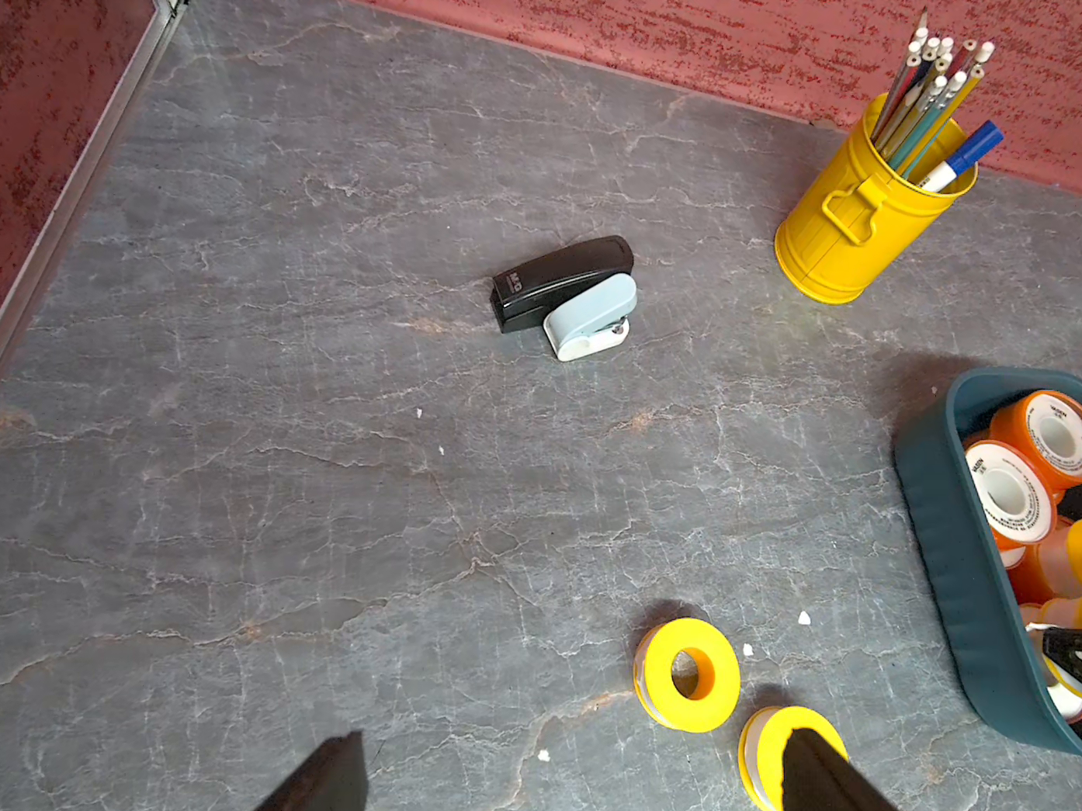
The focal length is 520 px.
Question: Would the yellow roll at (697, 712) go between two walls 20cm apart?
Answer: Yes

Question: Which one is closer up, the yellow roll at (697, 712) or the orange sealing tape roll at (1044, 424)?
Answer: The yellow roll

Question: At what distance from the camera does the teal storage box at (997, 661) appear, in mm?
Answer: 324mm

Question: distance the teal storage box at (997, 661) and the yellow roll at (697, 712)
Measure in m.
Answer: 0.196m

